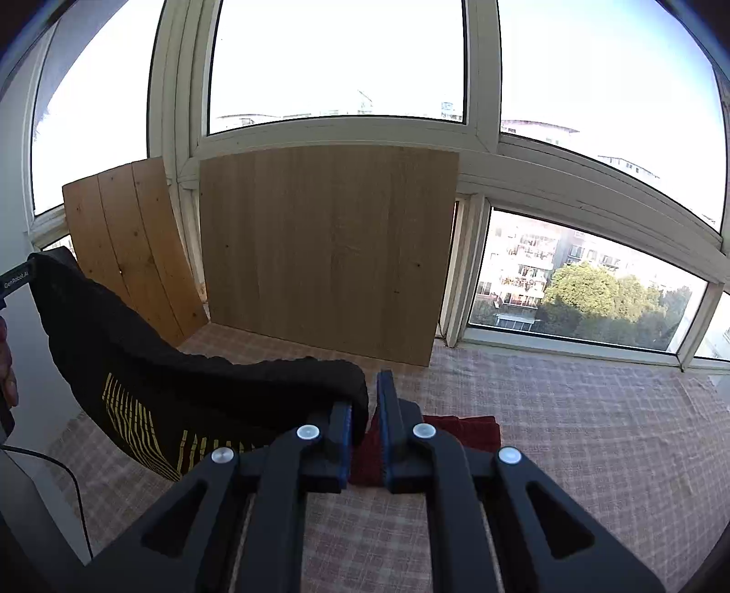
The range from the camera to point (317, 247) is 50.6 centimetres.
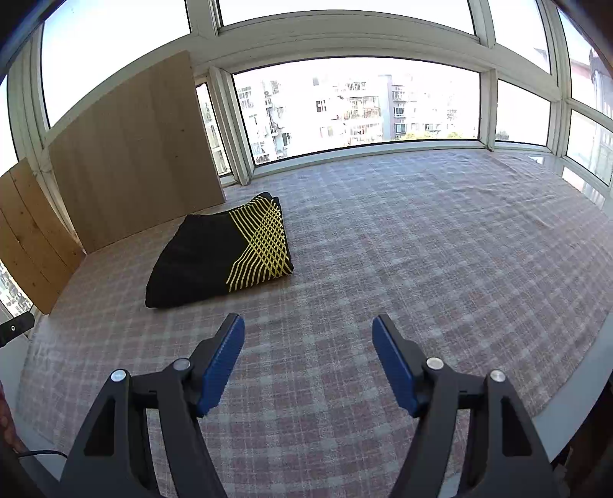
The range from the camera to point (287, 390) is 21.3 centimetres.
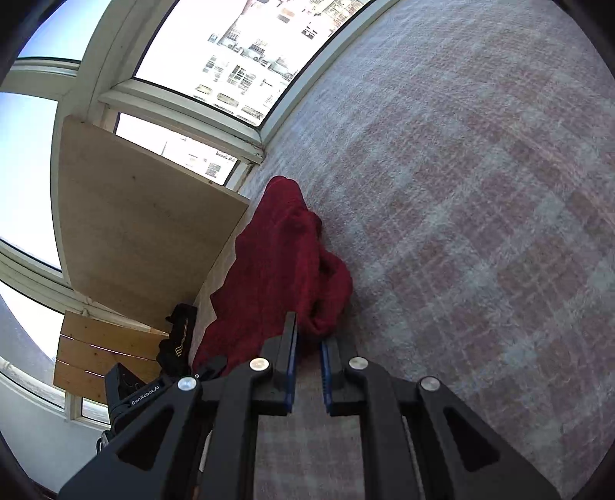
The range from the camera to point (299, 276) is 14.1 centimetres.
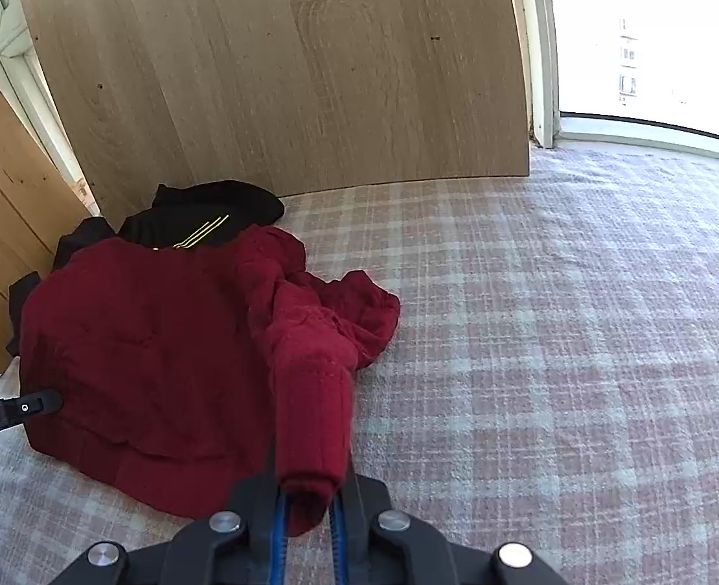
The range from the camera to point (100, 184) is 43.9 centimetres.
